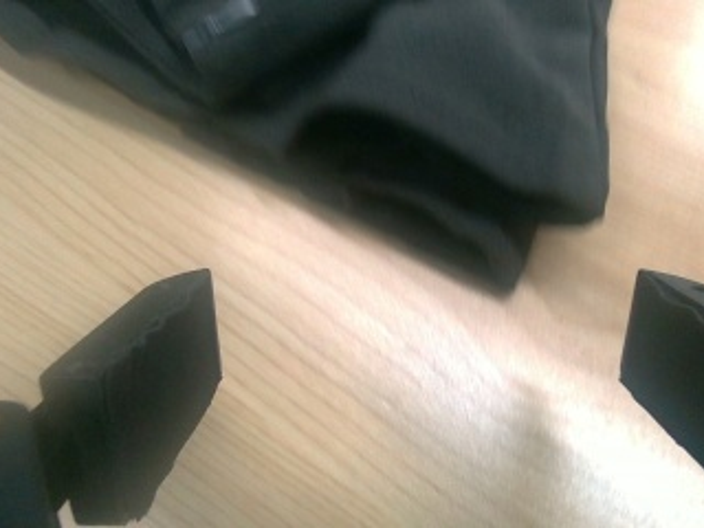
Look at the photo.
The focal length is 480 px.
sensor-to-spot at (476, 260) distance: 14.4 cm.
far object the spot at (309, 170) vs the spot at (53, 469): The spot at (309, 170).
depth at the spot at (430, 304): 13.9 cm.
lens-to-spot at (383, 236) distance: 15.1 cm.
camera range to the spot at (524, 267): 14.1 cm.
